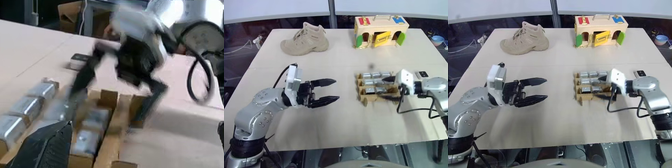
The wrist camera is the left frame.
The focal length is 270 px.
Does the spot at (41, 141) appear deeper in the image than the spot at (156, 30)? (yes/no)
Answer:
no
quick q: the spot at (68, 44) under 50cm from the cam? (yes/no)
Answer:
no
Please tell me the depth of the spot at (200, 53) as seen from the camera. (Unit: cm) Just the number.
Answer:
38.6
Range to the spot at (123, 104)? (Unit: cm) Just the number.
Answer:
36.1
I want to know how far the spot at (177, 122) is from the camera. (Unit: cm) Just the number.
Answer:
41.4
